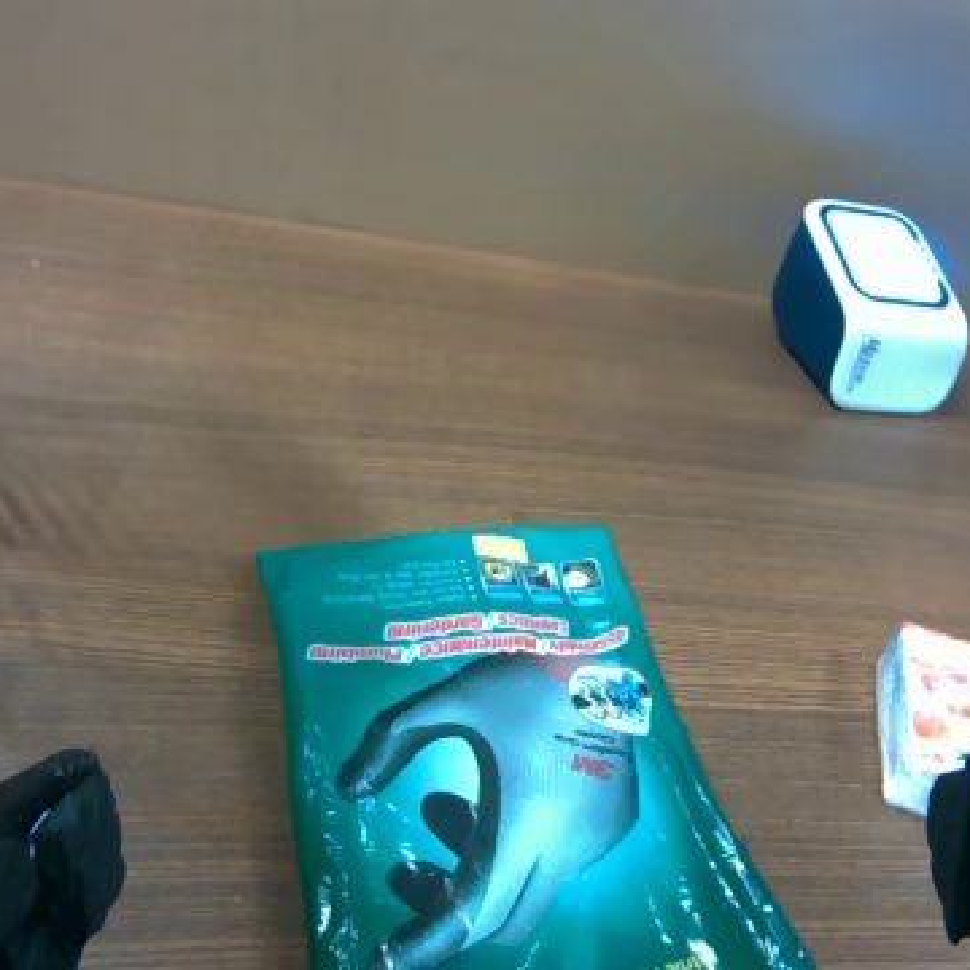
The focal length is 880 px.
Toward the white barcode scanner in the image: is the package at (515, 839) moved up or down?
up

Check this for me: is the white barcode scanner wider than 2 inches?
yes

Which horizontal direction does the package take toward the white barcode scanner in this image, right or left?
right

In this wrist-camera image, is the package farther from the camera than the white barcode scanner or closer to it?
closer

